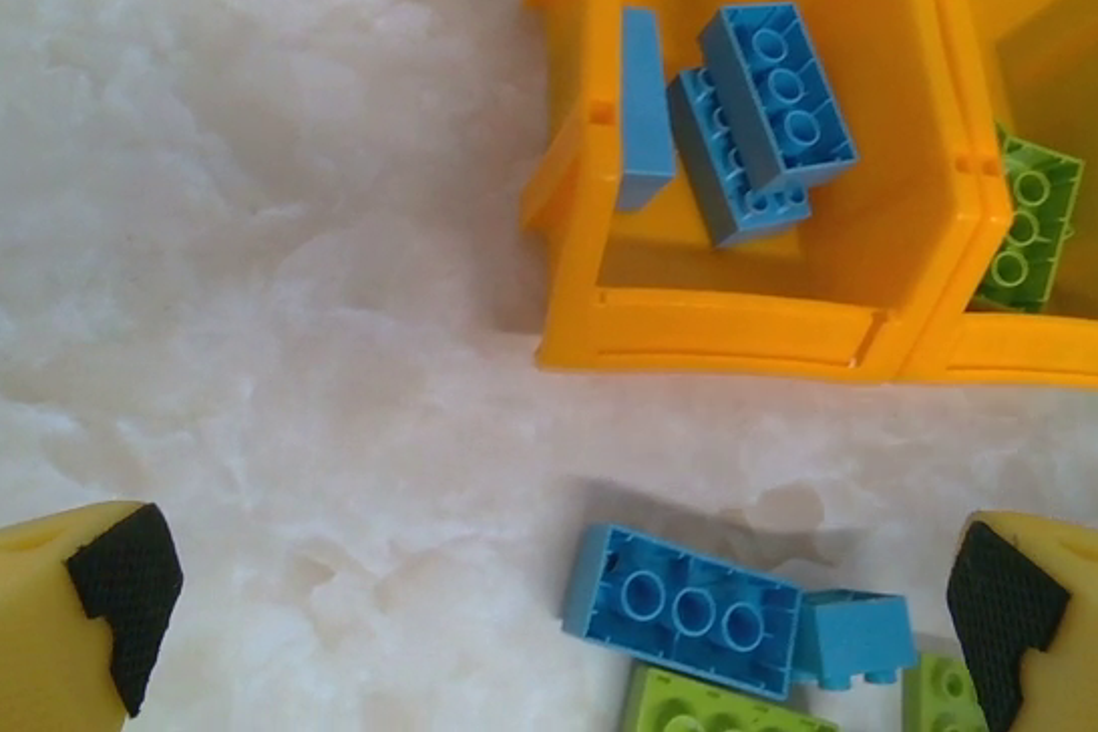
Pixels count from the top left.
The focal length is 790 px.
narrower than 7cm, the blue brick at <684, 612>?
Yep.
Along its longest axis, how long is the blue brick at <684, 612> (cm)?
~6.7cm.
